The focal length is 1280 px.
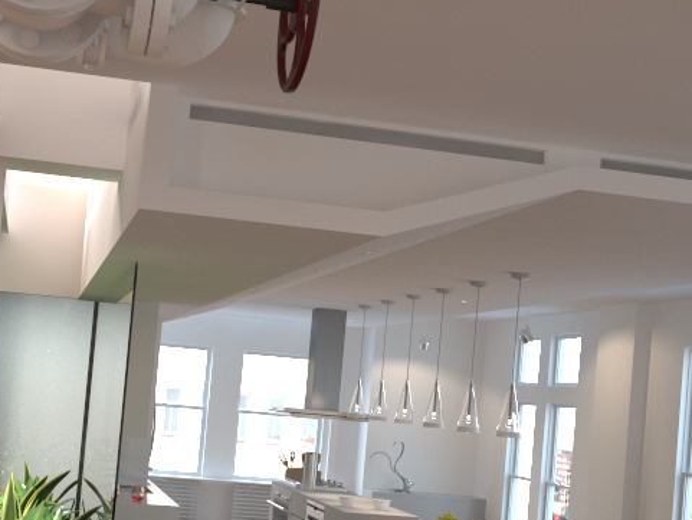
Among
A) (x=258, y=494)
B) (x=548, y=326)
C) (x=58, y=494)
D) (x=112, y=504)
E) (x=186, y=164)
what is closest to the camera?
(x=186, y=164)

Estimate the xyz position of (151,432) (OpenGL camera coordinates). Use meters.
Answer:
(-1.78, -1.58, -11.57)

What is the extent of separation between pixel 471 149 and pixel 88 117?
1.70 meters

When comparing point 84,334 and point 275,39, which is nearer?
point 275,39

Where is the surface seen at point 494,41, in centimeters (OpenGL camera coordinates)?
(41, 61, -364)

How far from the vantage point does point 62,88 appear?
548cm

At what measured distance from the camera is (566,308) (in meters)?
12.0

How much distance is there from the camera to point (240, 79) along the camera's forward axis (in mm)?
4307

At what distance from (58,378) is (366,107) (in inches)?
226

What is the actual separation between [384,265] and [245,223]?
11.2 feet

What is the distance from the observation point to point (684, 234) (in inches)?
224

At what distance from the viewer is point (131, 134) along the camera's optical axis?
17.1 feet

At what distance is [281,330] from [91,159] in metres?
9.19

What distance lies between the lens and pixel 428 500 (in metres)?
13.8

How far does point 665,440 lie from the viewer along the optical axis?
10.3 meters

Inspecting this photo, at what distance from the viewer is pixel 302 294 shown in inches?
419

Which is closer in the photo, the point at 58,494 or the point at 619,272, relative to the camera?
the point at 619,272

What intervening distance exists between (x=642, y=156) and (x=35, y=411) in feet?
19.5

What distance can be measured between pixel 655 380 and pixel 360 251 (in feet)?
18.5

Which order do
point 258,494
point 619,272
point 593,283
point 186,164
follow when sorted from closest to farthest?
point 186,164 < point 619,272 < point 593,283 < point 258,494

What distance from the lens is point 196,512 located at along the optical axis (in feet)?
46.2

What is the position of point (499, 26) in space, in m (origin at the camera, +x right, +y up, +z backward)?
(0.41, 0.63, -3.50)

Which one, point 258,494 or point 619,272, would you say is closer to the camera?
point 619,272
